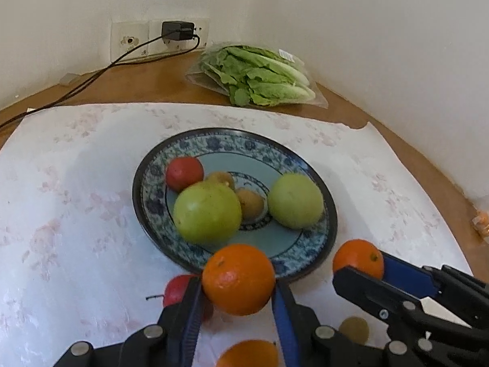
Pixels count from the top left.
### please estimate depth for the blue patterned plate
I'd say 25.3 centimeters.

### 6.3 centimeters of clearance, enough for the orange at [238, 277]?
yes

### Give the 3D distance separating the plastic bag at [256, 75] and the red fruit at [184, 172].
About 25.3 centimeters apart.

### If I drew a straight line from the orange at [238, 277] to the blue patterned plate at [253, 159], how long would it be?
Roughly 17.4 centimeters in a straight line.

